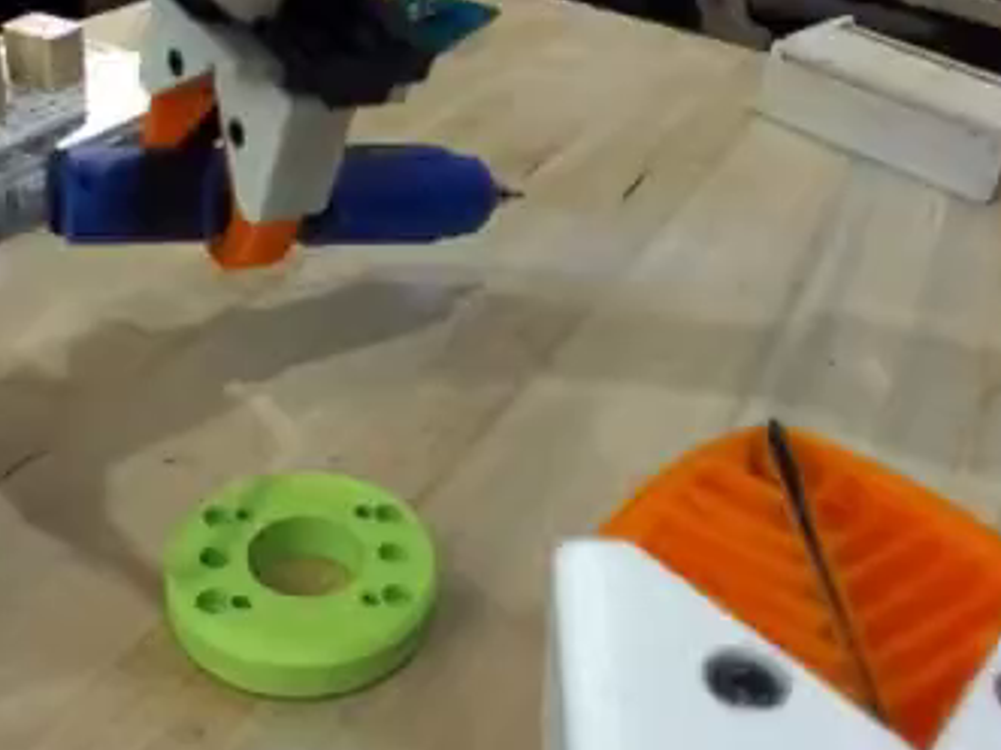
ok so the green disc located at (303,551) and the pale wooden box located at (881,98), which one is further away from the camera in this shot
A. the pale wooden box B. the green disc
A
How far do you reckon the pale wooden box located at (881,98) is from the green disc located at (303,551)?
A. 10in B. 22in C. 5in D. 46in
B
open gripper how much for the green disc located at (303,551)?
3in
